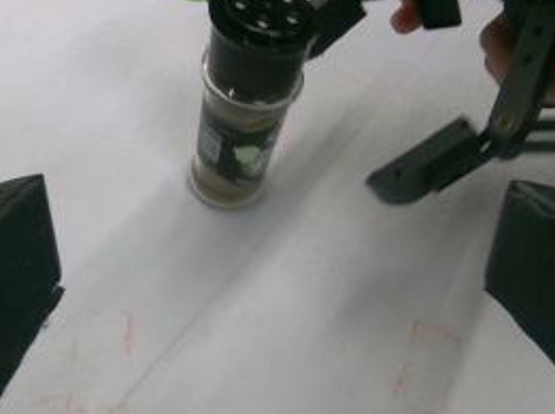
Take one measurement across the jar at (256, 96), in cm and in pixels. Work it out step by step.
Physical size: about 3.6 cm
Endpoints: (203, 91), (292, 101)
Size in the image = sqrt((292 - 203)^2 + (101 - 91)^2) = 90 px
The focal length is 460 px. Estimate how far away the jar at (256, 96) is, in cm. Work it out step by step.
Depth = focal length * physical size / size in the image = 460 * 3.6 / 90 = 18.4 cm
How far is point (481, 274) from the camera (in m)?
0.25
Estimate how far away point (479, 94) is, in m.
0.33
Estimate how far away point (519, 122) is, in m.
0.15
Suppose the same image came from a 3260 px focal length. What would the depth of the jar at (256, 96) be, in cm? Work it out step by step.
Depth = focal length * physical size / size in the image = 3260 * 3.6 / 90 = 130.4 cm
